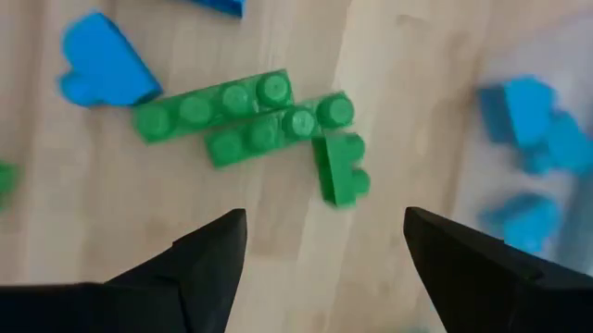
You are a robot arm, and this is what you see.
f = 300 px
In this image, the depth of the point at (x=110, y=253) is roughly 26.6 centimetres.
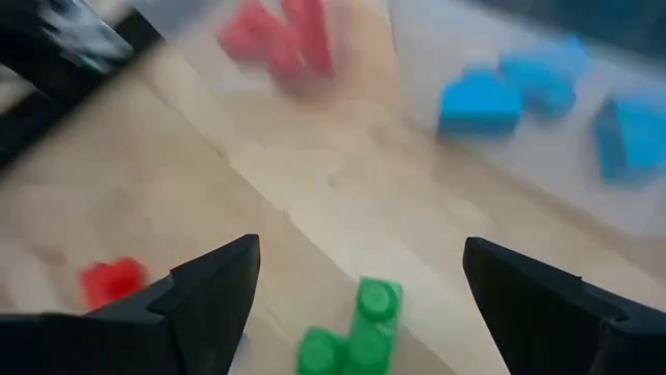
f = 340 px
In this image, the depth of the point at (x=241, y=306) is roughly 8.9 centimetres.
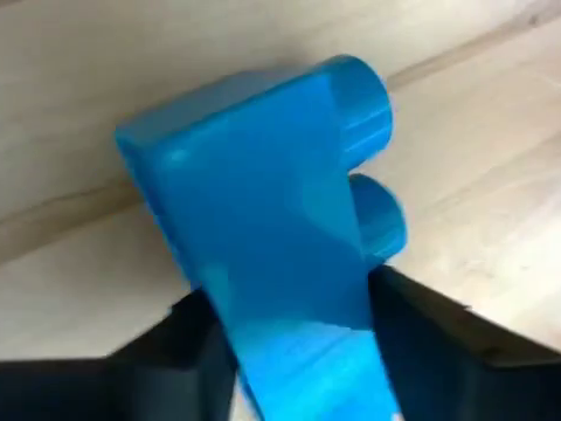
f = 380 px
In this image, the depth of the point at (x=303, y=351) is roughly 8.4 centimetres.
